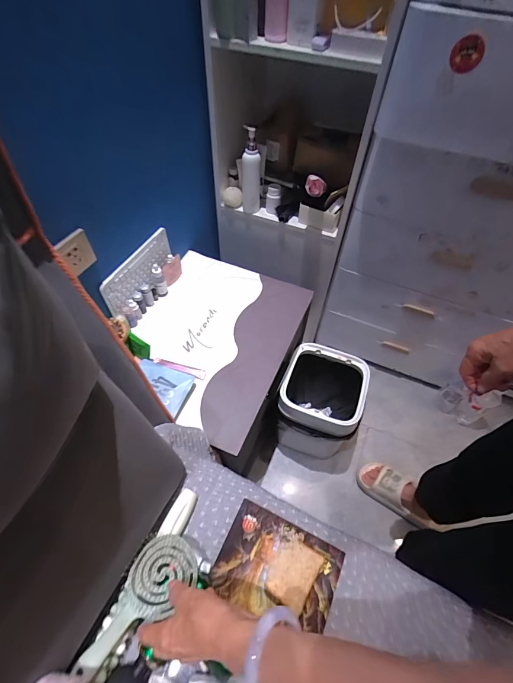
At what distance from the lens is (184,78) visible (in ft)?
1.644

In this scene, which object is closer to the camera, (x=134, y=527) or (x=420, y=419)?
(x=134, y=527)

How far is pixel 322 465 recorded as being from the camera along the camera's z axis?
1.068 meters

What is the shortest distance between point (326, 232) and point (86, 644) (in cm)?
97.3

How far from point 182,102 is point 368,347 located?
93.5 cm

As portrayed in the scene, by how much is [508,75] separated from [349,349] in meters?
0.855

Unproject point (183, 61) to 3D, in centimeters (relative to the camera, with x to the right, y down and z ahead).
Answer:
(-9.7, -37.6, 44.4)

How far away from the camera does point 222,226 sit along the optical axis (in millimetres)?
1068

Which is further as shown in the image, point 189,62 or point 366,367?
point 366,367

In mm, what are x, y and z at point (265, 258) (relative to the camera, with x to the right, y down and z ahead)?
(30, -286, 1146)

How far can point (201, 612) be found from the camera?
12.61 inches

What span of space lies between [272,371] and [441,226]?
0.516 meters

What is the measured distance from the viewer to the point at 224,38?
2.400 feet

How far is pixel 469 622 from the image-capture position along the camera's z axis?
0.473m

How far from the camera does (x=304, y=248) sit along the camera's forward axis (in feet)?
3.407

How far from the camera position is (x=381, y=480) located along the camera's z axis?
0.970 meters

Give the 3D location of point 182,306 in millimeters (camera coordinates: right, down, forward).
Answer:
(-199, -95, 891)

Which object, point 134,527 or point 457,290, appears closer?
point 134,527

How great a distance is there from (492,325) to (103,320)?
1.011 meters

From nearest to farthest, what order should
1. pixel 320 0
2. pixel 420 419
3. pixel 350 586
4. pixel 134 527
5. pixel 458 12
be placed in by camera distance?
pixel 134 527
pixel 350 586
pixel 458 12
pixel 320 0
pixel 420 419

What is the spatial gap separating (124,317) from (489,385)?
28.52 inches

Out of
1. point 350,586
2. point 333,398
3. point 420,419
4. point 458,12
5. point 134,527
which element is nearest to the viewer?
point 134,527

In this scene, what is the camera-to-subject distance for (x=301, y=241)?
1.020 m
